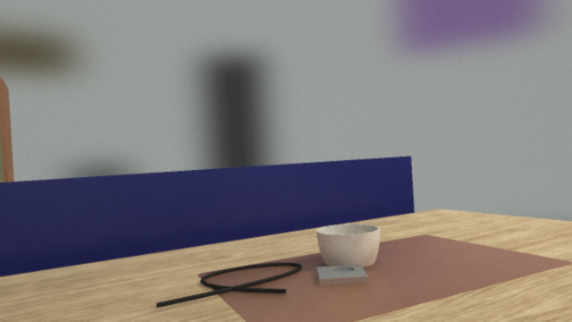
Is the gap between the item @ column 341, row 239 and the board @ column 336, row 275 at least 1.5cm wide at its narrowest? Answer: no
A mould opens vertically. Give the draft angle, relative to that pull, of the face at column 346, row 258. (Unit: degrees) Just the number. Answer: 16
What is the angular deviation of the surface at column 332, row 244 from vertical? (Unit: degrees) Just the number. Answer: 5
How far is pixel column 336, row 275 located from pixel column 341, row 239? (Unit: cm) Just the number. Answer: 7.1
